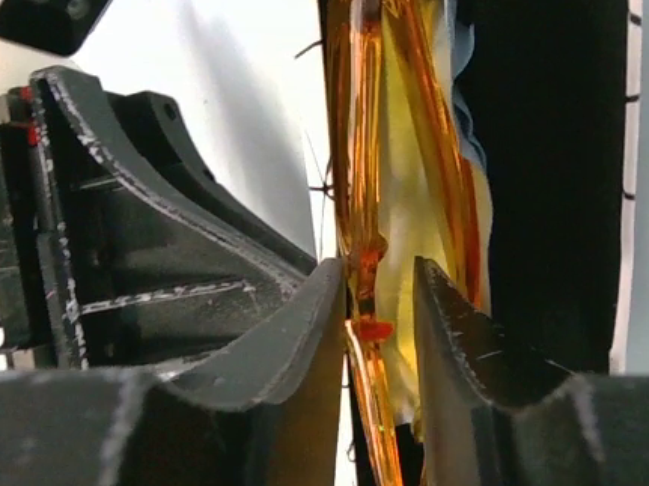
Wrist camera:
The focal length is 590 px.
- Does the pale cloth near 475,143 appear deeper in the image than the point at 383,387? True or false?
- False
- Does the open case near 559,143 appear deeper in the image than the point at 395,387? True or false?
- False
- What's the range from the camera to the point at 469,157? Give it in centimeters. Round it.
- 12 cm
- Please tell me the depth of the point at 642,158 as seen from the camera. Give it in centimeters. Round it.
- 10 cm
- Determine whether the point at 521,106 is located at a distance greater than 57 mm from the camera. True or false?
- True
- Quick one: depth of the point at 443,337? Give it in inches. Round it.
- 4 in
